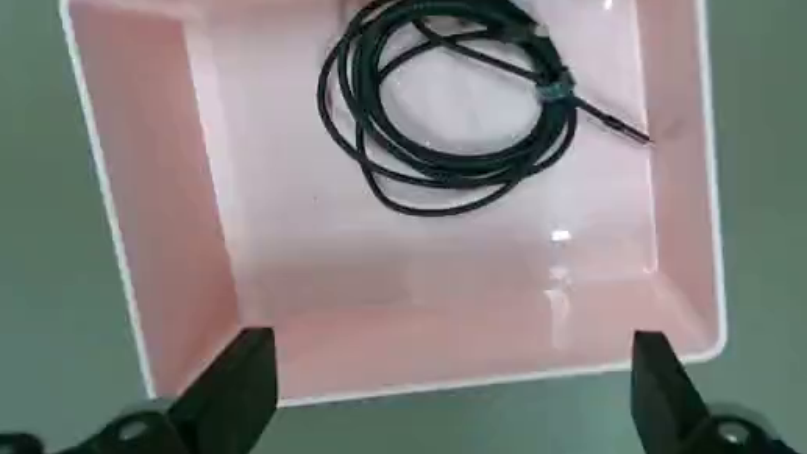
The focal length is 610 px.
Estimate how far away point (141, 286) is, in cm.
33.3
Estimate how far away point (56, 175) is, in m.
0.416
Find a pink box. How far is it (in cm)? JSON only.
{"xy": [245, 220], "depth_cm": 42.1}
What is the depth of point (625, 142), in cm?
41.4
